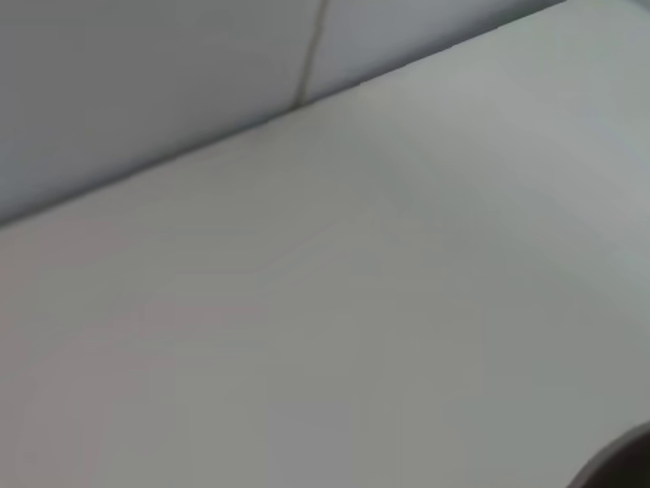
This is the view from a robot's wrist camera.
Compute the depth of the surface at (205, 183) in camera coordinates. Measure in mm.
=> 416
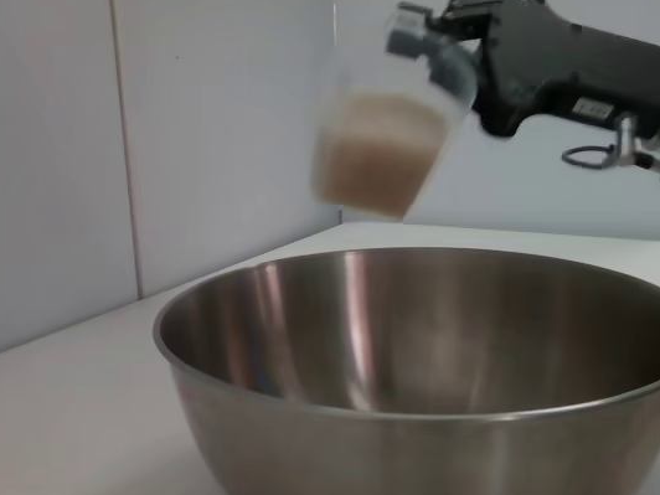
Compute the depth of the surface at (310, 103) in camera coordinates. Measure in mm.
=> 923
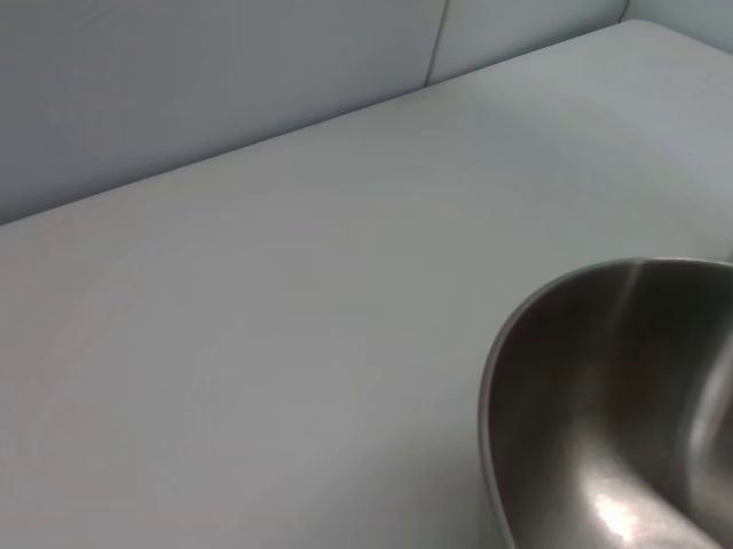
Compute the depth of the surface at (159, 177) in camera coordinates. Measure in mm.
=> 414
